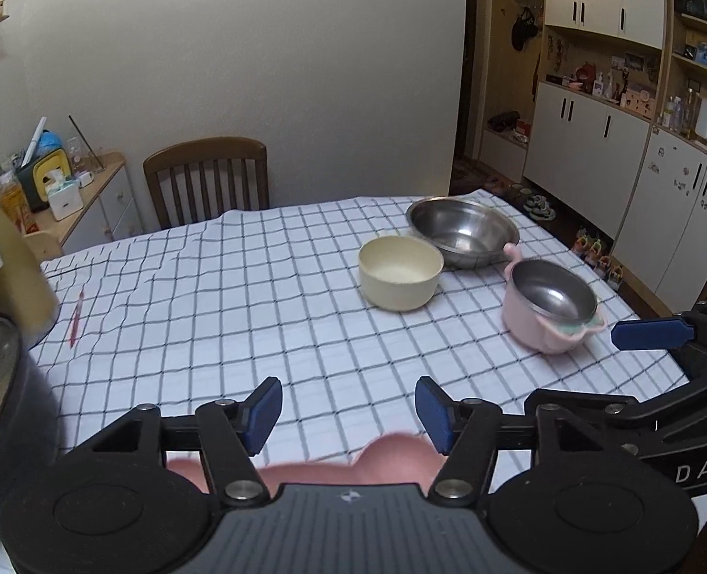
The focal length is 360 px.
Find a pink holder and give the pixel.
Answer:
(551, 305)

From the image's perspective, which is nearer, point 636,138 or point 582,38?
point 636,138

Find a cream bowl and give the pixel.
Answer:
(400, 273)

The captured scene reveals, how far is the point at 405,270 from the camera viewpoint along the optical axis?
52.0 centimetres

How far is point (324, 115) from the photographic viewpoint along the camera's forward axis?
1.178 m

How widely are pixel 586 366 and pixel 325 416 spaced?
1.104 feet

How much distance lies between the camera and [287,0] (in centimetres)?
87.1

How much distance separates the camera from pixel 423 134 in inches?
52.26

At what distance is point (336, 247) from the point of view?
585 mm

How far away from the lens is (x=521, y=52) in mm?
2390

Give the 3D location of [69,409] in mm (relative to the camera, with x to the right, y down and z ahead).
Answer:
(-348, 147, 316)

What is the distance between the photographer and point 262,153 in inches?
41.96

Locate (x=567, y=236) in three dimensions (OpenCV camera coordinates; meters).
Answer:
(1.465, -0.356, 2.126)

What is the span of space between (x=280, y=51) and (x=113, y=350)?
41.37 inches

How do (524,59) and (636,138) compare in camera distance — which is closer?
(636,138)

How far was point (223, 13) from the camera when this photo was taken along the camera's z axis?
84.0cm

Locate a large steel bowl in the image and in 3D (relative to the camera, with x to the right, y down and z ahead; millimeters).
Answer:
[463,229], at (196, -103, 612)

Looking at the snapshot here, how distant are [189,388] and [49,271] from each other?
1.595ft

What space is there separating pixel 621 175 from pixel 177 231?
2.258 meters

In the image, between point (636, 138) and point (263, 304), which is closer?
point (263, 304)
